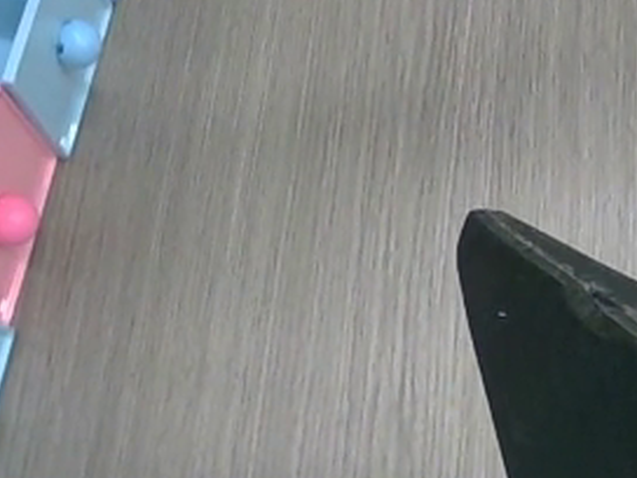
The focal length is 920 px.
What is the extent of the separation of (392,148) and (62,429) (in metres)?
0.17

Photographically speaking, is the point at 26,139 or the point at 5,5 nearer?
the point at 26,139

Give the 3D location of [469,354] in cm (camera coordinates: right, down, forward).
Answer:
(5.4, 4.1, 35.0)

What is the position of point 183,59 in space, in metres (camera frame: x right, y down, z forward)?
(-0.057, -0.076, 0.383)

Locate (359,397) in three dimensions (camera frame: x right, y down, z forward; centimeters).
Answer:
(1.4, 5.6, 34.6)

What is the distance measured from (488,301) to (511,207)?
0.23 m

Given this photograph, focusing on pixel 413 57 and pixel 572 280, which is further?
pixel 413 57

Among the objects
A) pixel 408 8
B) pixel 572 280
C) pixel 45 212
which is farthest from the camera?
pixel 408 8

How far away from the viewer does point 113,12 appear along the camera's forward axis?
0.39 m

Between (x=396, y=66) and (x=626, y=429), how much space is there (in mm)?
293

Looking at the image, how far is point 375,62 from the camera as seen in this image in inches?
15.04

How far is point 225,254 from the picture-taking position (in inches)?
14.18

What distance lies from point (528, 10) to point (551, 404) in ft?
0.97

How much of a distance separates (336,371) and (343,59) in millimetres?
127

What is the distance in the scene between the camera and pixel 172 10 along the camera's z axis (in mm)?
390

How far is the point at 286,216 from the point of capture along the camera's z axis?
0.36 m

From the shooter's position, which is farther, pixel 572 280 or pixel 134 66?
pixel 134 66

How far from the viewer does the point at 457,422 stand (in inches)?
13.55

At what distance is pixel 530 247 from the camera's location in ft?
0.42

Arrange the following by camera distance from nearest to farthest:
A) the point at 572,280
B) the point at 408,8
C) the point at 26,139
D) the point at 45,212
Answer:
the point at 572,280 < the point at 26,139 < the point at 45,212 < the point at 408,8

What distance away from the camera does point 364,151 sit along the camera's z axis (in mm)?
371

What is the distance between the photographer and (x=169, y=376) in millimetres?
348
